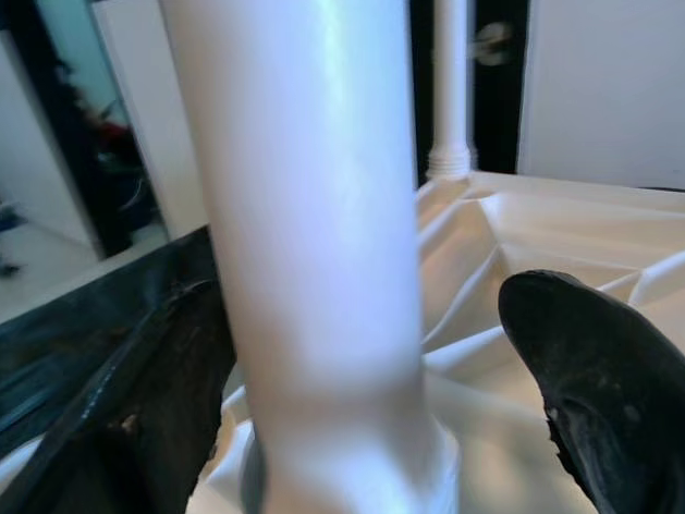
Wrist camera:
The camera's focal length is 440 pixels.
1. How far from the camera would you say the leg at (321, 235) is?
7 cm
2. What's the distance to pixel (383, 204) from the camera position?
7 cm
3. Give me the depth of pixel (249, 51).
6 cm
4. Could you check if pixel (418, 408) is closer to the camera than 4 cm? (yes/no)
no
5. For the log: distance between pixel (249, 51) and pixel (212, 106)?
1 cm
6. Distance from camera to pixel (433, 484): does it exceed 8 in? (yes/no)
no
